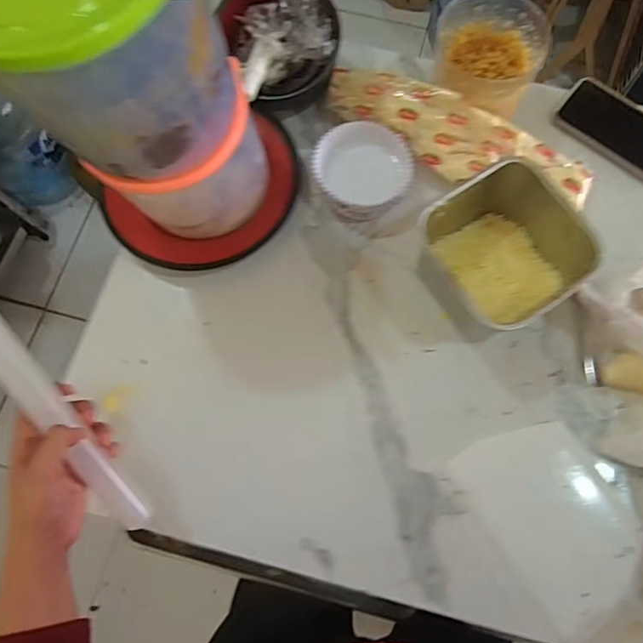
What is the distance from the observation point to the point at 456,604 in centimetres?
45.4

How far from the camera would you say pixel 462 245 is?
0.530m

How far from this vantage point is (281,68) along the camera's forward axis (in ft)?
1.793

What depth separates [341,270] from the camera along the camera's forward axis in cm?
55.4

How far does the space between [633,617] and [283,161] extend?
0.569m

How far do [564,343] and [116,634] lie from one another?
1.267 m

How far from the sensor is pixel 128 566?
51.77 inches

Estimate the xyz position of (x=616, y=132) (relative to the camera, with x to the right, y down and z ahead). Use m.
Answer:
(0.351, -0.226, 0.562)

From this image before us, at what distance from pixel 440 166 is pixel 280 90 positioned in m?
0.199

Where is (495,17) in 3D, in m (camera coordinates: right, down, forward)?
(0.196, -0.342, 0.540)

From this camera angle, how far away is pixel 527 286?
0.497m

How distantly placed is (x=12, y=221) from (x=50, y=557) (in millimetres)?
1284

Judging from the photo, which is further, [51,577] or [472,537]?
[472,537]

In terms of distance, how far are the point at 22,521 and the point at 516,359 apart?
17.39 inches

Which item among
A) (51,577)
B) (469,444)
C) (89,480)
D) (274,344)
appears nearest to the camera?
(51,577)

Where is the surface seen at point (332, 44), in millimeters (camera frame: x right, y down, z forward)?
(14, -293, 526)

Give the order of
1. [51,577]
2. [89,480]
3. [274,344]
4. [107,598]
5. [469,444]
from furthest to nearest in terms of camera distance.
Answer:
[107,598] → [274,344] → [469,444] → [89,480] → [51,577]

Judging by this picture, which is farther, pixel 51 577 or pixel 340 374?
pixel 340 374

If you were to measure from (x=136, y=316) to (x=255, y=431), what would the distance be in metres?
0.175

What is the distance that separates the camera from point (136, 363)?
542mm

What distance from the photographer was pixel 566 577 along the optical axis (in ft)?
1.504

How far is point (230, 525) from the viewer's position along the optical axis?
0.499 meters
